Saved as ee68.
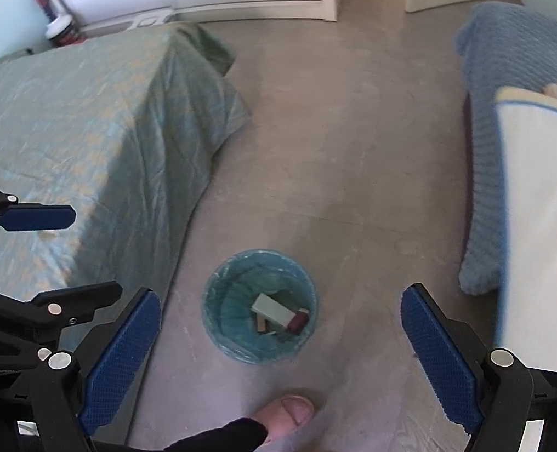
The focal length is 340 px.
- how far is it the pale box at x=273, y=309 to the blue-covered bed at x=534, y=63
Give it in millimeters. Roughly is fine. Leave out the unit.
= 901
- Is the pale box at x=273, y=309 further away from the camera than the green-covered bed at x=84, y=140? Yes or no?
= yes
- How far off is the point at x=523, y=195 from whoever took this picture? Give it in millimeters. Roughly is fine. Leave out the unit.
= 180
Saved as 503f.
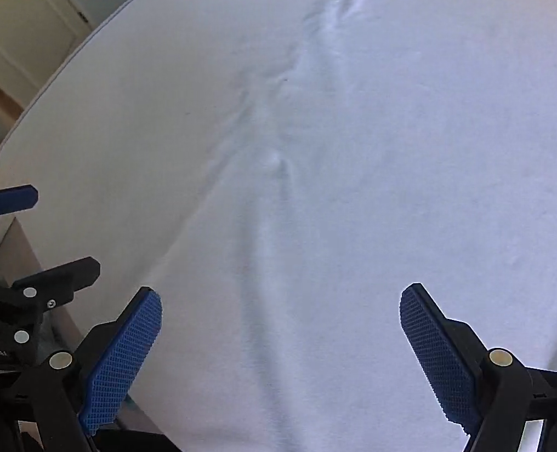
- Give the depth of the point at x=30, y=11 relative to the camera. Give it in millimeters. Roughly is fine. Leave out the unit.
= 1202
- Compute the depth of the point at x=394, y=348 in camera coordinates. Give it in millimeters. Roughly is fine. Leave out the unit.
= 200
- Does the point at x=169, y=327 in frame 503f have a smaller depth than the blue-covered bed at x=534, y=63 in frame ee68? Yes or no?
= yes
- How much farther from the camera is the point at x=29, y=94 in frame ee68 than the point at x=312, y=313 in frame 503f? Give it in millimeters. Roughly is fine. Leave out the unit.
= 625
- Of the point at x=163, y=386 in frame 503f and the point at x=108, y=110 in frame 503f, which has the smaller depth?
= point at x=163, y=386 in frame 503f
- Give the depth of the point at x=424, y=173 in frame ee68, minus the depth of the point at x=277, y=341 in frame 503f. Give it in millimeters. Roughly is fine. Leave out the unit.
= 765
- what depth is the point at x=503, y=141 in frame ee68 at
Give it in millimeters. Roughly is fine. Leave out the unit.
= 196
